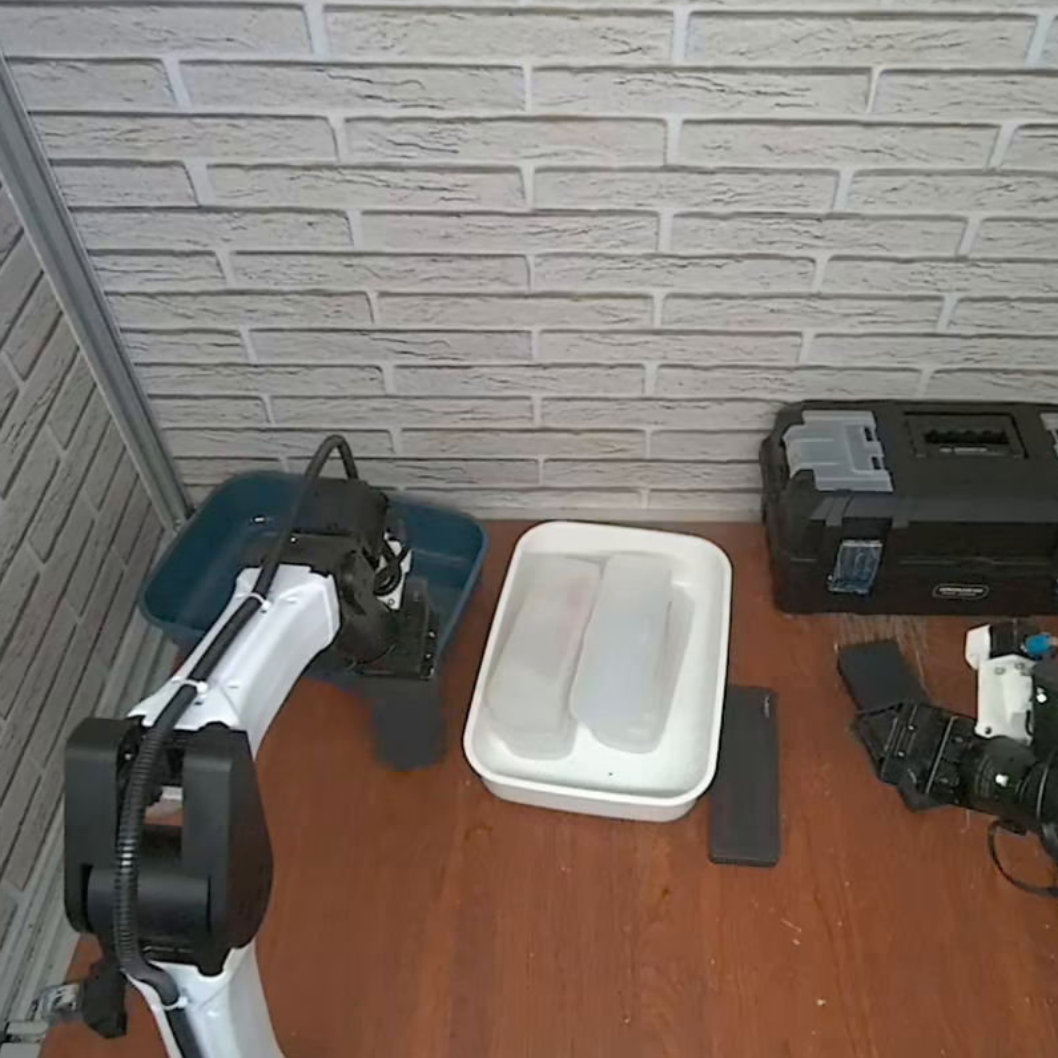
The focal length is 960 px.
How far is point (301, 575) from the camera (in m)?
0.661
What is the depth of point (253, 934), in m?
0.544
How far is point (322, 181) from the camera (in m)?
0.939
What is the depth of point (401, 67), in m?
0.857
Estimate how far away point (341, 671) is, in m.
0.857
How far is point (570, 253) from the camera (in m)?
1.007
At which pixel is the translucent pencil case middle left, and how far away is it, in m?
(540, 648), 0.995 m
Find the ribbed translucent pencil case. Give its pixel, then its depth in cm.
(631, 691), 97.1 cm
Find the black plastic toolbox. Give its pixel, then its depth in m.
(871, 507), 1.012 m
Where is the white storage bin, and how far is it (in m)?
(671, 779), 0.980 m
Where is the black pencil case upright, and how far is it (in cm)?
(744, 804), 95.9 cm
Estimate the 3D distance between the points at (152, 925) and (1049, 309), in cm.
103.4
